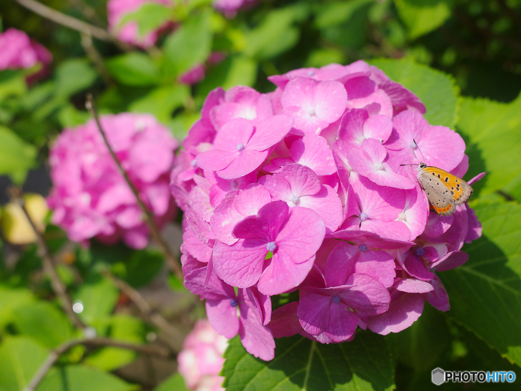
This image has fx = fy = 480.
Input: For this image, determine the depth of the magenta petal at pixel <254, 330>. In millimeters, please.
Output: The z-distance from the camera to the magenta petal at pixel <254, 330> is 154 millimeters.
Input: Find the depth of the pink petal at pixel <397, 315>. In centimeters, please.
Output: The pink petal at pixel <397, 315> lies at roughly 15 centimeters from the camera.
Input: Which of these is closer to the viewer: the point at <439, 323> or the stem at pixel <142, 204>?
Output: Comparing the point at <439, 323> and the stem at pixel <142, 204>, the smaller distance from the camera belongs to the stem at pixel <142, 204>.
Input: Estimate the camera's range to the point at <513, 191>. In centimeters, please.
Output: Relative to the camera, the point at <513, 191> sits at a depth of 22 centimeters.
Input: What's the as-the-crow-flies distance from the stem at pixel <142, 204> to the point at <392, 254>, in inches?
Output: From the stem at pixel <142, 204> to the point at <392, 254> it is 4 inches.
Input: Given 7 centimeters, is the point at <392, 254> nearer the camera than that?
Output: No
